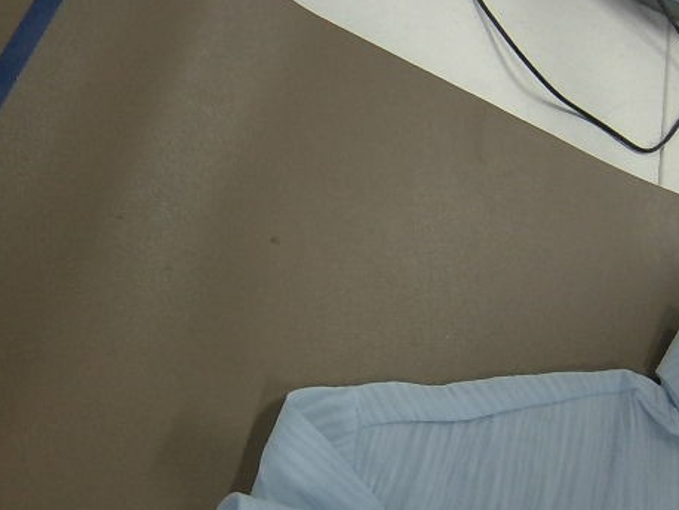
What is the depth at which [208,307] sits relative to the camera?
25.6 centimetres

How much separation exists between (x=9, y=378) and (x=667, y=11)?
0.590 meters

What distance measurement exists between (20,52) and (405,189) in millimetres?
168

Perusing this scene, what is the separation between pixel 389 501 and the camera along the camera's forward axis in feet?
0.846

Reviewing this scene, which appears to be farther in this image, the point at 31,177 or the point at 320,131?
the point at 320,131

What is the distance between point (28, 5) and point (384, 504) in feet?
0.778

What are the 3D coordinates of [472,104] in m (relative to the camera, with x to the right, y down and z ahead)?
(0.065, -0.074, 0.343)

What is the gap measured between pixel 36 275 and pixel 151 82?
0.093 meters

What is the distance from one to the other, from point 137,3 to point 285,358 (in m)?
0.161

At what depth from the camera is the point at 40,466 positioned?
0.215 m

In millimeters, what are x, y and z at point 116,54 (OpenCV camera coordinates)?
(-90, -82, 274)

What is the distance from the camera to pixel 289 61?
1.009ft

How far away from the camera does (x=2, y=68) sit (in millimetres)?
252

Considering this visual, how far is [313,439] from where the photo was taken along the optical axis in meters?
0.252

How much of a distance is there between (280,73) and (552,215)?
14.6 centimetres

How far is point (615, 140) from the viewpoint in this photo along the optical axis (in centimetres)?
53.6

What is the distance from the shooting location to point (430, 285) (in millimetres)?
299

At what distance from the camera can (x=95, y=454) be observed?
22.3cm

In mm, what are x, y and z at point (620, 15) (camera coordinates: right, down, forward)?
(233, -199, 588)

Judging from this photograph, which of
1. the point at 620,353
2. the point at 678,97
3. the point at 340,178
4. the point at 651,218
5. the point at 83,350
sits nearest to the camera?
the point at 83,350

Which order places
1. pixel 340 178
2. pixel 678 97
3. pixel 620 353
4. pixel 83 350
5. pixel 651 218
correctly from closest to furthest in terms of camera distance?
pixel 83 350 → pixel 340 178 → pixel 620 353 → pixel 651 218 → pixel 678 97

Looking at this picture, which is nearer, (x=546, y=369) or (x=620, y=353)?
(x=546, y=369)
